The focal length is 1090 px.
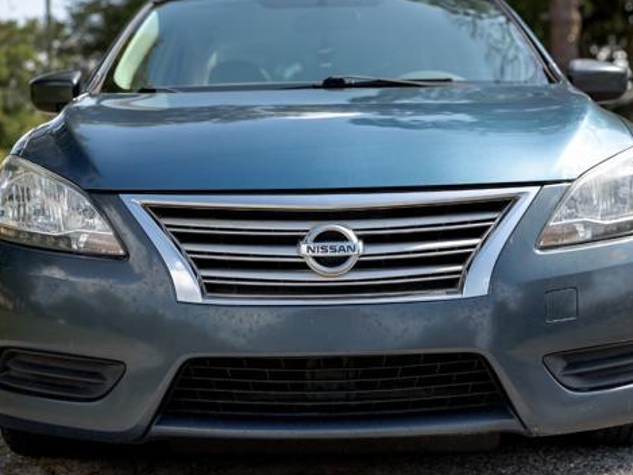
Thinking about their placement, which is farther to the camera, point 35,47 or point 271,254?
point 35,47

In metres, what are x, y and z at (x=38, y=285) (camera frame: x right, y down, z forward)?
(-0.69, 0.12, 2.69)

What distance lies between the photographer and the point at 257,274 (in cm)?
259

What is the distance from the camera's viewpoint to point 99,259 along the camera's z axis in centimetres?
265

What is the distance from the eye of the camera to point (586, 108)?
127 inches

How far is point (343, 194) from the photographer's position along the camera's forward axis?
2.60 metres

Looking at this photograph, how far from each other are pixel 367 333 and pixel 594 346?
1.96 ft

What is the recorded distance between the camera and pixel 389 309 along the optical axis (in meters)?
2.54

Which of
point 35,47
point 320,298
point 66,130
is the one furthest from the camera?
point 35,47

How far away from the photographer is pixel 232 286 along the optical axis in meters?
2.59

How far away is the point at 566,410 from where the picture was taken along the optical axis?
269 cm

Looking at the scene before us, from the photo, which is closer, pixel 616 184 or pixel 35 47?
pixel 616 184

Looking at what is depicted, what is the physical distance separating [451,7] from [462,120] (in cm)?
154

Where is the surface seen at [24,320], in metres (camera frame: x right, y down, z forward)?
(-0.73, 0.21, 2.71)

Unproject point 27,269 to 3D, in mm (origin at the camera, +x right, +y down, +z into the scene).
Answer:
(-724, 80, 2721)

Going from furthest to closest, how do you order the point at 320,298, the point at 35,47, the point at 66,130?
1. the point at 35,47
2. the point at 66,130
3. the point at 320,298

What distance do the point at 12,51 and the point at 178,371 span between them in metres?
61.7

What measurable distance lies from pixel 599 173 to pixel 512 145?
0.24 m

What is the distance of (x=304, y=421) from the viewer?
8.57 ft

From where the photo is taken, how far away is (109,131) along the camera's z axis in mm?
3007

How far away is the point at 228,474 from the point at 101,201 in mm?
914

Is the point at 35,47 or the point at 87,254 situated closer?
the point at 87,254

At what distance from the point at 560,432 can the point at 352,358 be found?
0.57m
